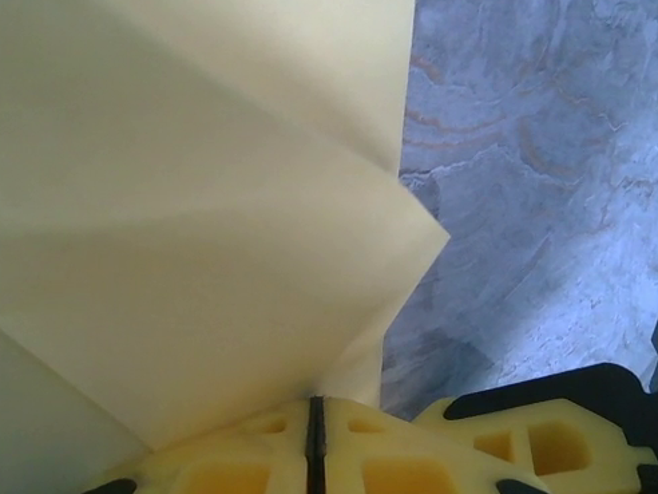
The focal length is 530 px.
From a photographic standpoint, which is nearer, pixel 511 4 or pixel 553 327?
pixel 511 4

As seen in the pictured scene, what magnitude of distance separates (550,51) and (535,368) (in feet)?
0.396

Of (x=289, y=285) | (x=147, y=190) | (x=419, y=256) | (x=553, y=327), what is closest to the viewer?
(x=147, y=190)

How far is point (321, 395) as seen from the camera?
0.095m

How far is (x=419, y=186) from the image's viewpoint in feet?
0.306

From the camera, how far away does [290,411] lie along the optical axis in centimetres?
8.3

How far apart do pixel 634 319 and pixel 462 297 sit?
0.221 metres

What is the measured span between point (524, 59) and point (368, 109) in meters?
0.046

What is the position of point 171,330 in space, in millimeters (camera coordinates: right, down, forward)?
(-20, 10, 65)

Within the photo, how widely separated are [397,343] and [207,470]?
0.171 ft

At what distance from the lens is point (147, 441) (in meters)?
0.069

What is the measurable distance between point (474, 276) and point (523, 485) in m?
0.066

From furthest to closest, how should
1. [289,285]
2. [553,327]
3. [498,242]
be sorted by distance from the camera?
[553,327], [498,242], [289,285]

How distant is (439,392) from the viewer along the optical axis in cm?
13.6

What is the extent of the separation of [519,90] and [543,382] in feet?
0.199

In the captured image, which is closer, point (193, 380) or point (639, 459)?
point (193, 380)

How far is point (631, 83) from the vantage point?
15.1 cm

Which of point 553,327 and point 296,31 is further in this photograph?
point 553,327

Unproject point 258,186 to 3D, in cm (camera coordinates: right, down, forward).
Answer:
(-0.9, -0.8, 6.6)

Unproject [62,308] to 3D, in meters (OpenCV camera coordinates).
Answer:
(-0.028, 0.006, 0.054)

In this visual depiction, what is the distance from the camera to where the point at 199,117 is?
0.056m

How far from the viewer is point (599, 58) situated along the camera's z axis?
129 millimetres

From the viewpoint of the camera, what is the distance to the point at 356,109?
2.92 inches
